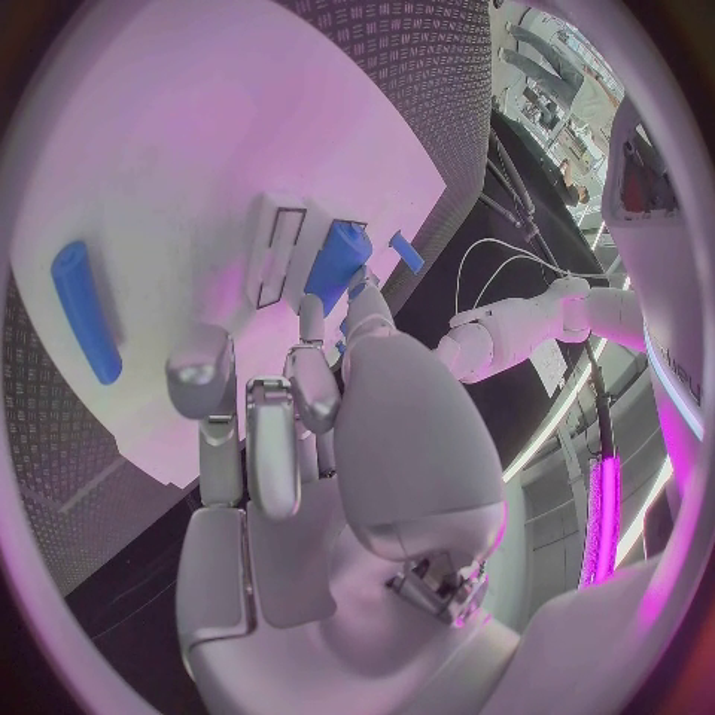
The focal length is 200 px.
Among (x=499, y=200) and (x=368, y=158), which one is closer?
(x=368, y=158)

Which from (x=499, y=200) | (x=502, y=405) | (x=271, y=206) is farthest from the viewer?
(x=502, y=405)

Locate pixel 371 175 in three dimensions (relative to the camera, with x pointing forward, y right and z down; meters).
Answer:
(0.123, 0.015, -0.105)

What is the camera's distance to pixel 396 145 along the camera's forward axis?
0.381ft

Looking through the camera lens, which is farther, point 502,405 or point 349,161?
point 502,405

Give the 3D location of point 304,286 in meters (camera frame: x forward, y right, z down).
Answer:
(0.131, -0.031, -0.038)

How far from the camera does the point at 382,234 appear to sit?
199mm

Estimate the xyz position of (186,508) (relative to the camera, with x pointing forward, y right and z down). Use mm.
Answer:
(547, -639, 475)

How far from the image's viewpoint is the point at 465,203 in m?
0.399

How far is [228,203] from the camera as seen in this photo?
68 millimetres

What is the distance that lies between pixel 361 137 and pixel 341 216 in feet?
0.138

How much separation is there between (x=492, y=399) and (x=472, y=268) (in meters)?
0.594

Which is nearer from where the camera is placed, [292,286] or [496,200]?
[292,286]

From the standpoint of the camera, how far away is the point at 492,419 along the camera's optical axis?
0.909 meters

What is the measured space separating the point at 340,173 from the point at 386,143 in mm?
43

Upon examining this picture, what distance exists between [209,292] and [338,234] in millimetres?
76

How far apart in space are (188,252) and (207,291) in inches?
0.95

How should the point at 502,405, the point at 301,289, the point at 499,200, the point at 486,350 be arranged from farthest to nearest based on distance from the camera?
the point at 502,405
the point at 499,200
the point at 486,350
the point at 301,289

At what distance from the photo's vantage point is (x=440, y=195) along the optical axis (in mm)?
252

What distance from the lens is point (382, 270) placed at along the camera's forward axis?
28.0cm

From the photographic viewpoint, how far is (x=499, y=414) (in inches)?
35.34

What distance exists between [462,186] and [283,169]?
1.257 ft

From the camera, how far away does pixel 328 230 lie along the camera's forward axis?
0.349 ft
